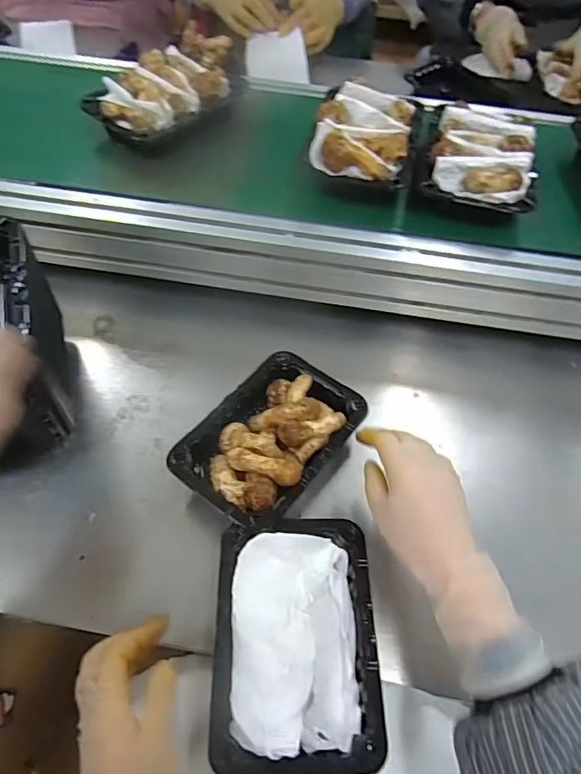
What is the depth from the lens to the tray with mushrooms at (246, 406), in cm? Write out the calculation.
Opposite edges: (323, 372), (208, 502)
True size across the line of sight: about 17.6 cm
Apparent size = sqrt((323 - 208)^2 + (502 - 372)^2) = 174 px
Focal length: about 510 px
Depth = focal length * true size / apparent size = 510 * 17.6 / 174 = 51.6 cm
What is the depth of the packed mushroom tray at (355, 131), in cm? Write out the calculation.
Opposite edges: (359, 83), (336, 177)
True size across the line of sight: about 11.4 cm
Apparent size = sqrt((359 - 336)^2 + (177 - 83)^2) = 97 px
Depth = focal length * true size / apparent size = 510 * 11.4 / 97 = 59.9 cm
